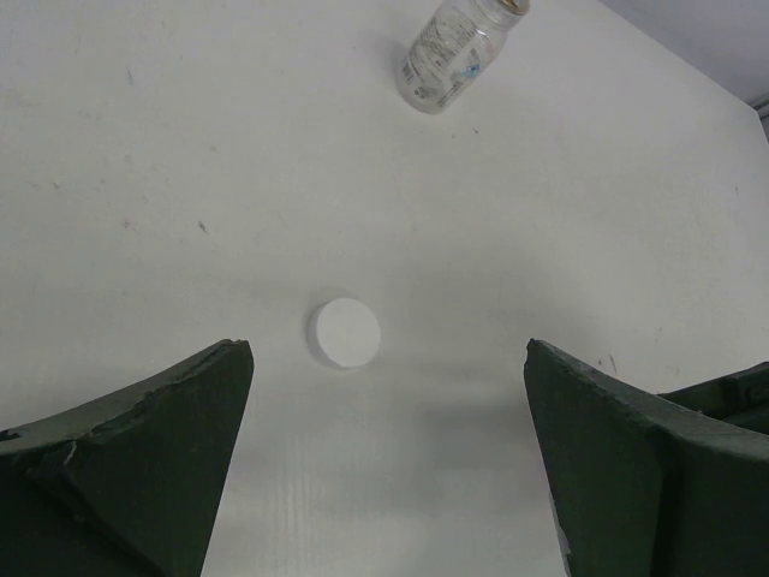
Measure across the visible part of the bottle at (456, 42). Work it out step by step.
Real span ≈ 4.8 cm
Endpoints: (429, 22), (487, 65)
Span in the image = √((487 - 429)² + (65 - 22)²) = 72 px
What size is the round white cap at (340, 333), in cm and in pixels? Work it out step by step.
Real span ≈ 4.1 cm
Endpoints: (308, 333), (380, 333)
Span in the image = 380 - 308 = 72 px
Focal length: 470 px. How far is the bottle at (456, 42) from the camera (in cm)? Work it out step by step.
Depth = focal length × real span / span in the image = 470 × 4.8 / 72 = 31.3 cm
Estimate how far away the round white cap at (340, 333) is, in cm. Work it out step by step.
Depth = focal length × real span / span in the image = 470 × 4.1 / 72 = 26.8 cm
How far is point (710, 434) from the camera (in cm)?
7.6
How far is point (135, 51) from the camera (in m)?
0.252
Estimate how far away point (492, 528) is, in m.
0.272
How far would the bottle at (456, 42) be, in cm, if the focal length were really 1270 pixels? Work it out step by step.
Depth = focal length × real span / span in the image = 1270 × 4.8 / 72 = 84.7 cm
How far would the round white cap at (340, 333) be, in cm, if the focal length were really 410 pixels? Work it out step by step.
Depth = focal length × real span / span in the image = 410 × 4.1 / 72 = 23.3 cm
